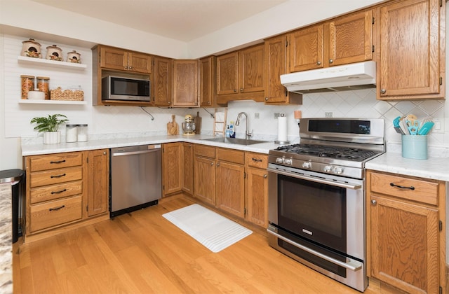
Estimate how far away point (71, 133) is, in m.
3.08
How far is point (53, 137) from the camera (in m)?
2.93
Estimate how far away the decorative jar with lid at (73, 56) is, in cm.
310.0
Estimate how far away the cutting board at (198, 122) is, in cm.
434.8
